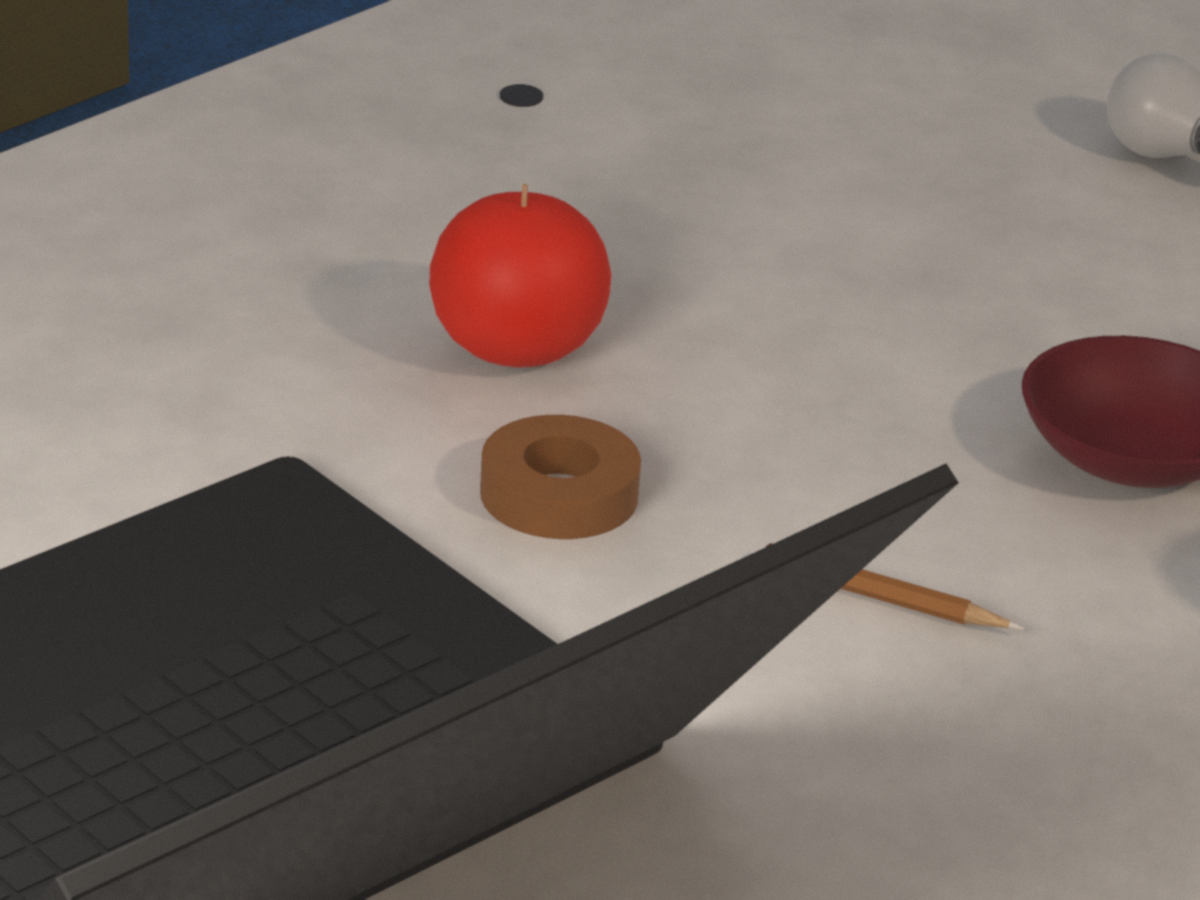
Query: which of the coin located at <521, 95> and the surface at <687, 711> does the camera see from farther away
Result: coin located at <521, 95>
Query: farther from camera: the surface at <617, 786> or the bowl located at <1120, 408>?
Result: bowl located at <1120, 408>
Query: Please tell me whether the surface at <1026, 740> or the surface at <1189, 144> is farther from the camera.
Result: surface at <1189, 144>
Query: Give me the depth of the surface at <809, 530>. (in feet) Number only.
Result: 3.7
Query: Range to the surface at <486, 661>? (in feet) Number only.
Result: 4.4
Query: Quick one: depth of the surface at <504, 660>? (in feet) Number only.
Result: 4.4
